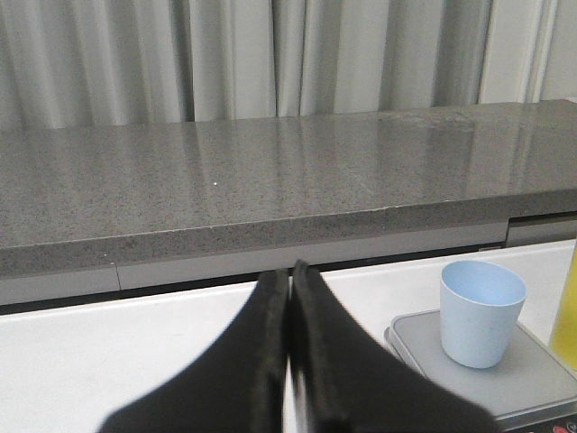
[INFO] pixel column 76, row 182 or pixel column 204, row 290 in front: Pixel column 204, row 290
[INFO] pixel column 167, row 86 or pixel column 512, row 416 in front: Pixel column 512, row 416
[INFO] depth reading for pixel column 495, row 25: 1218 millimetres
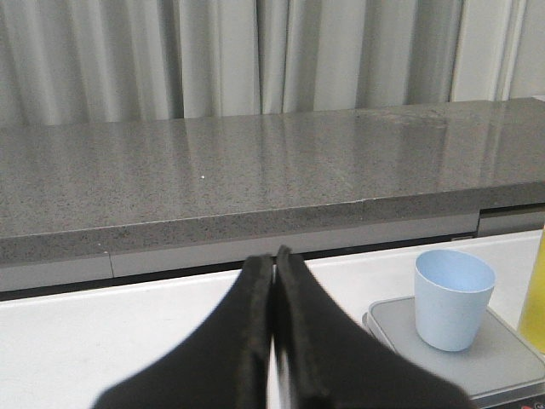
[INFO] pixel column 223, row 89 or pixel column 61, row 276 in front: Pixel column 61, row 276
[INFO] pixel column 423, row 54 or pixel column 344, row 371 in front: Pixel column 344, row 371
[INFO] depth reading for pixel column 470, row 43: 1242 millimetres
